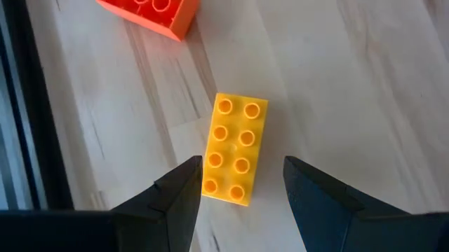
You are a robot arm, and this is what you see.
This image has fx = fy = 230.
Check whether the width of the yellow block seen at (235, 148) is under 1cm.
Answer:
No
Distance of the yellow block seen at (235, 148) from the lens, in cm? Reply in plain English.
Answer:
From the viewpoint of this photo, the yellow block seen at (235, 148) is 13.5cm away.
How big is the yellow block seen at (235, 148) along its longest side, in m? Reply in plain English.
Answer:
The actual length of the yellow block seen at (235, 148) is close to 0.063m.
